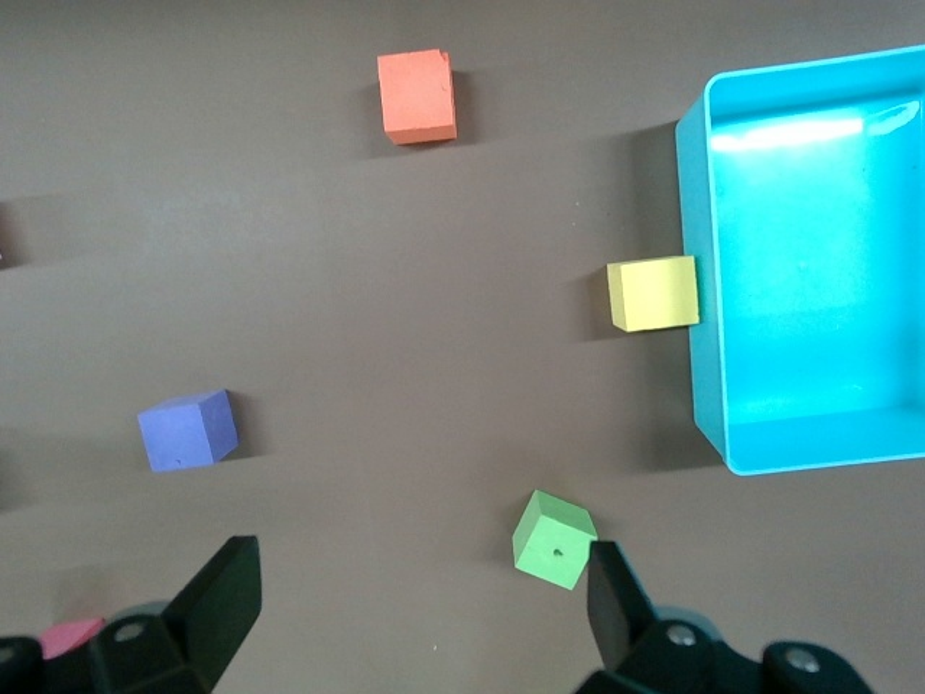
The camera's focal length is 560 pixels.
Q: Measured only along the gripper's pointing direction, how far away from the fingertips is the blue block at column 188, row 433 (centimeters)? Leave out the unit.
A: 35.8
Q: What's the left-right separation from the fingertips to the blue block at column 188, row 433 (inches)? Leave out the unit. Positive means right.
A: -9.7
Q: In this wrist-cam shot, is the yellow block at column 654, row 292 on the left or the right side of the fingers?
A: right
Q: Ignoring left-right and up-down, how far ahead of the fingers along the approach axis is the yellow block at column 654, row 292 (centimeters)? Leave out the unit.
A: 32.8
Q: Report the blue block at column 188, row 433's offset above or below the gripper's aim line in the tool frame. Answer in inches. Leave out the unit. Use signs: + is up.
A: -2.4
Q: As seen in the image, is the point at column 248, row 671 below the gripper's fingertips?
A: yes
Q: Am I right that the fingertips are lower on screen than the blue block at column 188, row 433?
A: yes
